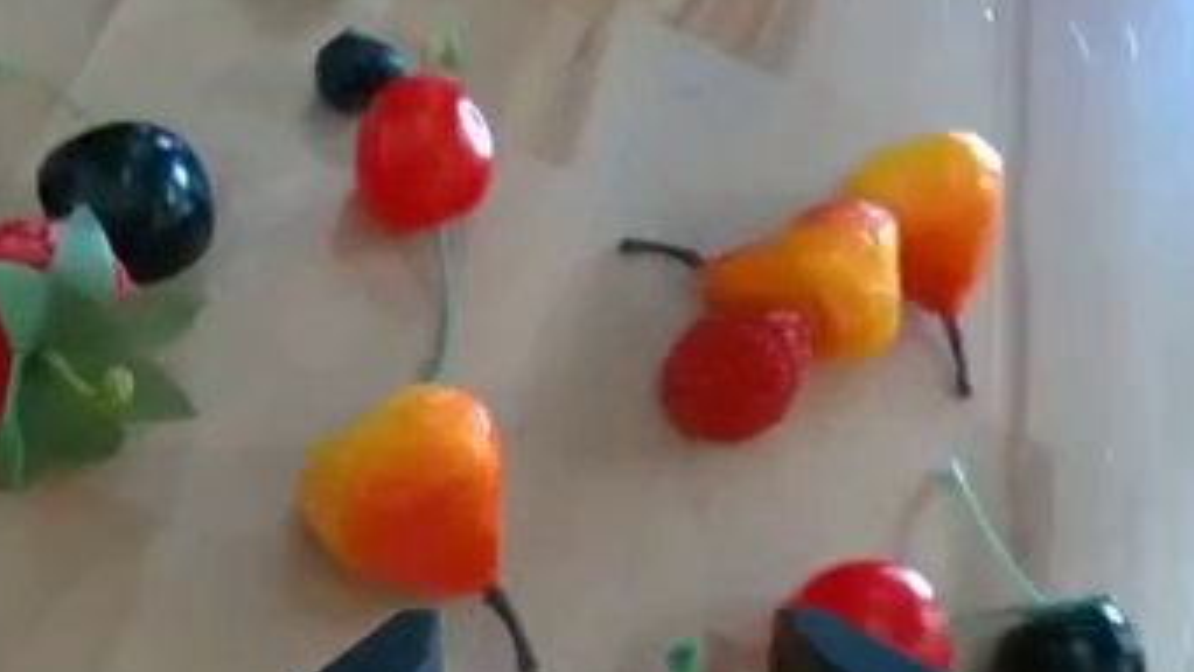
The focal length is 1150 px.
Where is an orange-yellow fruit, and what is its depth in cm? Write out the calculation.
Location: (400, 498)
Endpoints: (299, 491), (498, 491)
Apparent size = 498 - 299 = 199 px
Physical size: about 2.8 cm
Depth = focal length * physical size / apparent size = 1150 * 2.8 / 199 = 16.2 cm
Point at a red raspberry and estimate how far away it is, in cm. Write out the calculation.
Location: (733, 362)
Endpoints: (663, 378), (800, 378)
Apparent size = 800 - 663 = 137 px
Physical size: about 2.3 cm
Depth = focal length * physical size / apparent size = 1150 * 2.3 / 137 = 19.3 cm
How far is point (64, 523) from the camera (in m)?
0.163
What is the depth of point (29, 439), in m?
0.152
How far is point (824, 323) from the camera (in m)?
0.197
